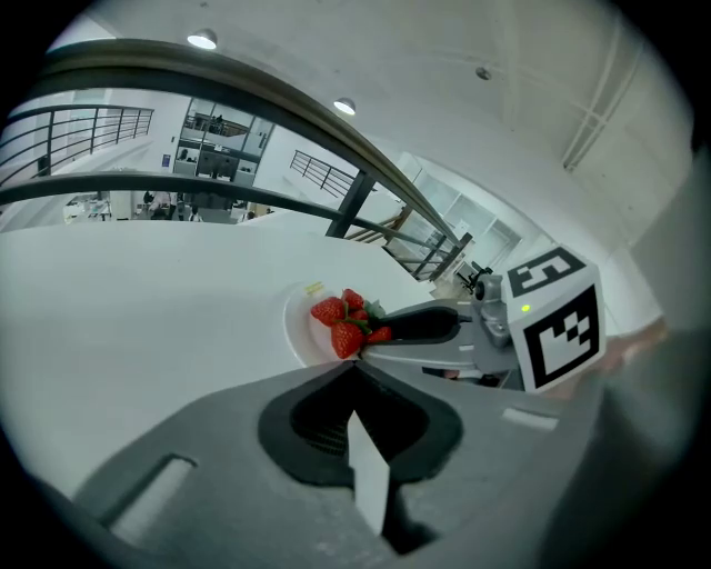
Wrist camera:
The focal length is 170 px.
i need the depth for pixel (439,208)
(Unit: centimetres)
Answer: Roughly 446.5 cm from the viewpoint.
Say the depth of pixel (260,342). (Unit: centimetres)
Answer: 13.5 cm, roughly.
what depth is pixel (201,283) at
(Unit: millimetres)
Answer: About 137 mm.
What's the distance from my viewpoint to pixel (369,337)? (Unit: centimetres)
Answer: Roughly 17.2 cm from the viewpoint.
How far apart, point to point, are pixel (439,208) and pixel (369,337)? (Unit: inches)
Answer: Close to 214.4 in.
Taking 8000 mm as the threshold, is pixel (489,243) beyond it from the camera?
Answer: No
